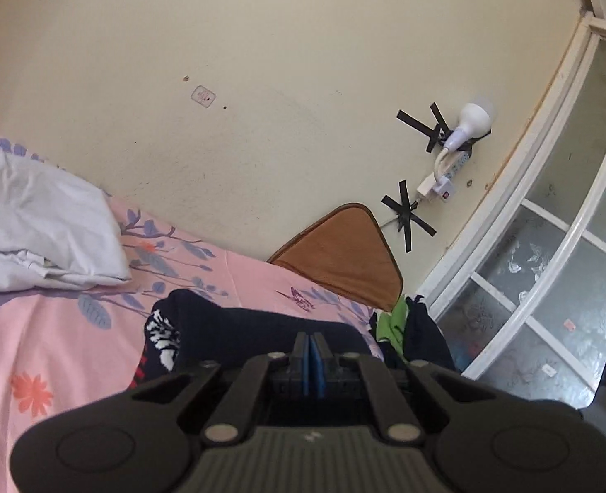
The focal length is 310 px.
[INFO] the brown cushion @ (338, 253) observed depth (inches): 24.9
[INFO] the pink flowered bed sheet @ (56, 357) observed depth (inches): 6.1
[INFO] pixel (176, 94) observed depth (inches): 15.1
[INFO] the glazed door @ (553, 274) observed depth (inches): 22.4
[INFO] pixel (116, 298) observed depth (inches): 9.9
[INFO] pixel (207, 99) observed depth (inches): 16.0
